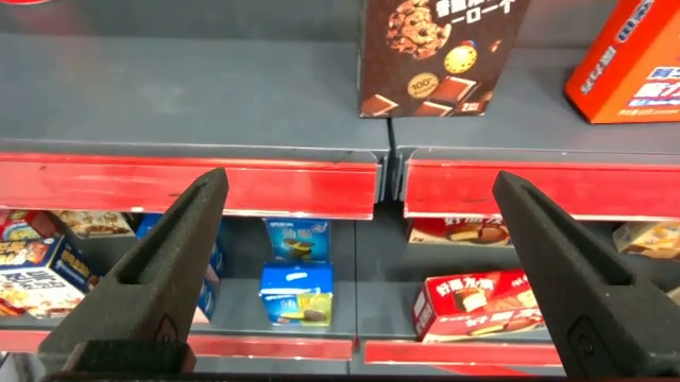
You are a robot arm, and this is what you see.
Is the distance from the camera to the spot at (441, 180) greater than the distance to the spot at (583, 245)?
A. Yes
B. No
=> A. Yes
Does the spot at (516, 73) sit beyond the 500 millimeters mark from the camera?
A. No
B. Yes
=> A. No
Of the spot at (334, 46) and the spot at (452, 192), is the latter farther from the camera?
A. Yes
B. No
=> B. No
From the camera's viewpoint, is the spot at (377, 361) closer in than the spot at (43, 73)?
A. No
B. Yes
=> A. No
